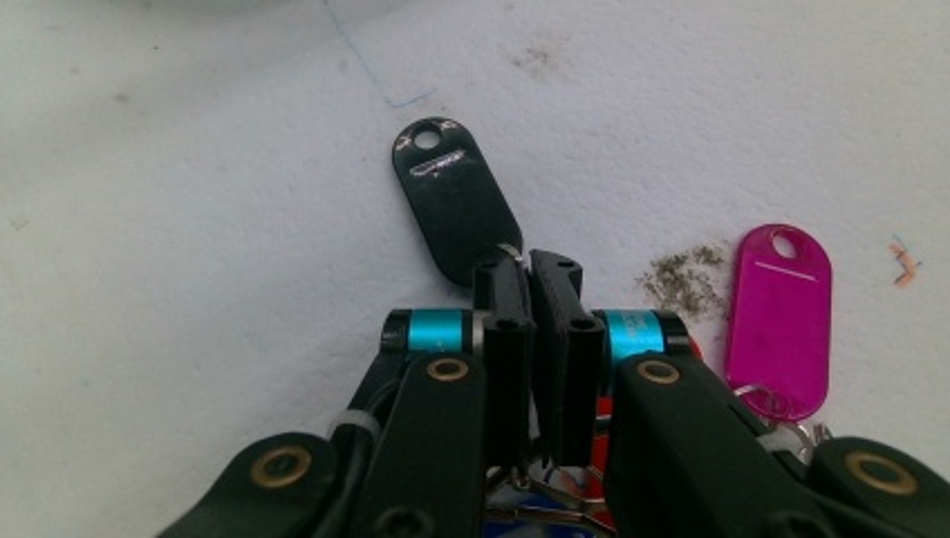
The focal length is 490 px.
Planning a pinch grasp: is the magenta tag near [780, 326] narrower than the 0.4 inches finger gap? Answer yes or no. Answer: No.
